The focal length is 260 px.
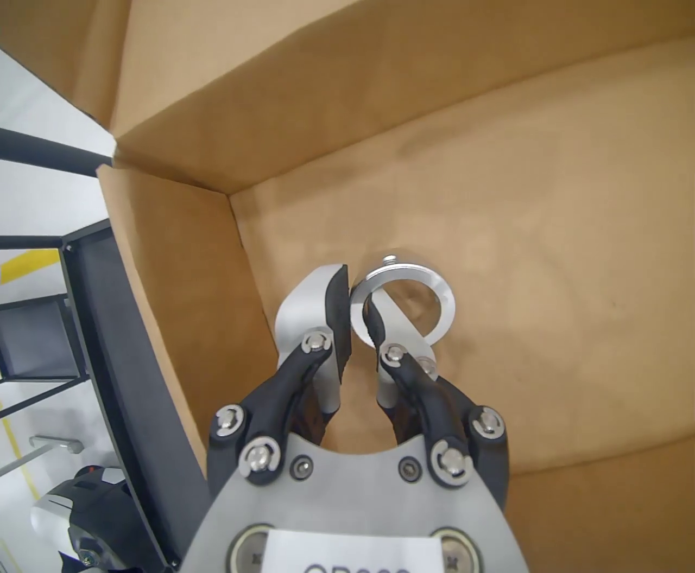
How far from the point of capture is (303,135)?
13.0 centimetres

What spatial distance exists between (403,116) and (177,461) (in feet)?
2.353

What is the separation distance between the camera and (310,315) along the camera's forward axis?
0.340 feet

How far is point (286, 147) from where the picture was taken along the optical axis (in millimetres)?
134

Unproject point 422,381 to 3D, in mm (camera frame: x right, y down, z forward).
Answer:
(24, 30, 82)

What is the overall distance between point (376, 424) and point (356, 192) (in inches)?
5.62

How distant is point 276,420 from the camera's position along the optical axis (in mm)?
72

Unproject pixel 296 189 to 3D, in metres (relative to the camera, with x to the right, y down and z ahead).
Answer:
(-0.030, -0.059, 0.155)

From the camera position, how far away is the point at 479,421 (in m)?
0.073

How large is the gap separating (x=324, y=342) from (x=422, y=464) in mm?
47

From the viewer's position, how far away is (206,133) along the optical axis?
4.30 inches

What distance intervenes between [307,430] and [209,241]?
4.15 inches

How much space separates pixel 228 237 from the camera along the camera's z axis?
0.151 meters

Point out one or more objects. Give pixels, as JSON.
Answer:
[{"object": "metal ring", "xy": [449, 305]}]

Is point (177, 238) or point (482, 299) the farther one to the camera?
point (482, 299)

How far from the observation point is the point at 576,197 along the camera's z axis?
0.405 ft

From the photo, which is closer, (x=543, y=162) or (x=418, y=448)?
(x=418, y=448)
